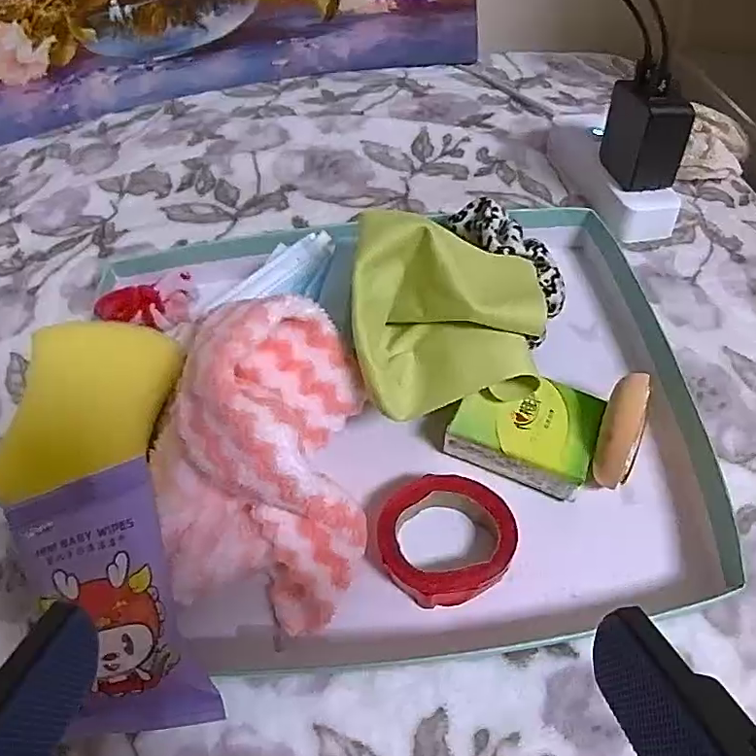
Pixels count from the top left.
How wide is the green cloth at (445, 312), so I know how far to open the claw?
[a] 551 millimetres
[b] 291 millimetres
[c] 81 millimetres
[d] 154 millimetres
[c]

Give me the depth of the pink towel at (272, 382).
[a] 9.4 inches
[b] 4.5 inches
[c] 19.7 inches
[a]

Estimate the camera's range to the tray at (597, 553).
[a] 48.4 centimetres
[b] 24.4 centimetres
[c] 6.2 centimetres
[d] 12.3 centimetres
[b]

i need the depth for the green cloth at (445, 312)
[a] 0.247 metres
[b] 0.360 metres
[a]

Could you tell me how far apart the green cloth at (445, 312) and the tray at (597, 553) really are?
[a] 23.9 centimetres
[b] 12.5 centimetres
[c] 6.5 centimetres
[b]

